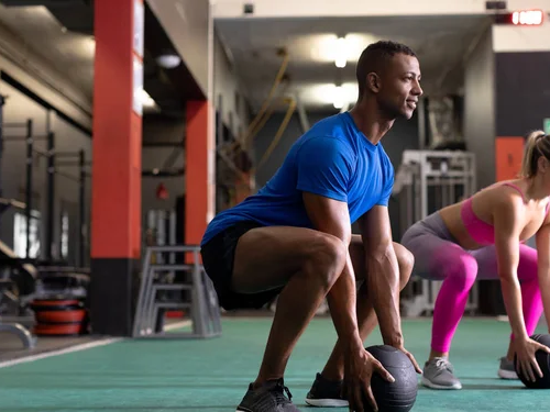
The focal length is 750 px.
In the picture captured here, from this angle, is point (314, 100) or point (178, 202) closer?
point (178, 202)

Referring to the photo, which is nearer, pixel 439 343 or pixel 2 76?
pixel 439 343

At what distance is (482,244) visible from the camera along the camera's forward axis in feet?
9.33

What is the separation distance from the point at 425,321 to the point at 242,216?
18.6ft

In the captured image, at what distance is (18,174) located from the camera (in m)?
11.3

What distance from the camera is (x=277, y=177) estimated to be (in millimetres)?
1918

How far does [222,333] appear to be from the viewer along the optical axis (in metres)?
5.59

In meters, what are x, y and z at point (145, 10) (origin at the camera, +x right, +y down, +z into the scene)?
(-0.96, -1.46, 5.64)

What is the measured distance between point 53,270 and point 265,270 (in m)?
6.23

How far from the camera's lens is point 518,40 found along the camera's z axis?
8127 millimetres

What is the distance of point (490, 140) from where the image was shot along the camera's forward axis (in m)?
8.23

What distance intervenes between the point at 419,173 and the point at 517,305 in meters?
5.97

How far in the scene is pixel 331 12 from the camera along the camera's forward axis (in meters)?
8.35

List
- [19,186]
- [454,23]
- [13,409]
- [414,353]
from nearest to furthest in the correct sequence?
[13,409] → [414,353] → [454,23] → [19,186]

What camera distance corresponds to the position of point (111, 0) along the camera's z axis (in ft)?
16.6

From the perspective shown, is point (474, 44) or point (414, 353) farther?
point (474, 44)

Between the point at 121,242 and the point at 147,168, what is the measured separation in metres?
8.15

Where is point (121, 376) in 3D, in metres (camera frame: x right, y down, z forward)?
(-0.60, 0.67, 2.96)

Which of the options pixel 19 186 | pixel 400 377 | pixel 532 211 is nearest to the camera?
pixel 400 377

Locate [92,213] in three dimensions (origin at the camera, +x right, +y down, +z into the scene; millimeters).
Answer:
(-1185, 50, 4928)

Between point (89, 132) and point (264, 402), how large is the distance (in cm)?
1111

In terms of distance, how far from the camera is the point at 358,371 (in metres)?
1.73

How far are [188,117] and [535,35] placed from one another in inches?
153
